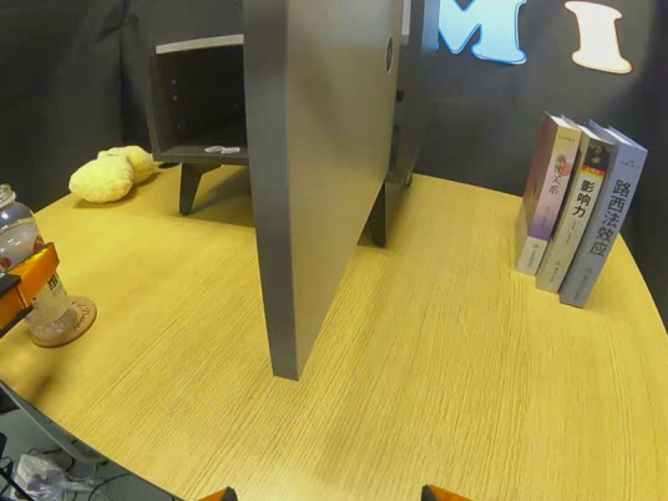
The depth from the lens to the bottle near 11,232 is 28.9 centimetres.
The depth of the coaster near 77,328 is 37.2 centimetres.
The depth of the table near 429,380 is 33.7 centimetres.
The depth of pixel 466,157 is 93.7 centimetres.
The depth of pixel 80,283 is 45.4 centimetres.
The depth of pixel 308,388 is 32.7 centimetres.
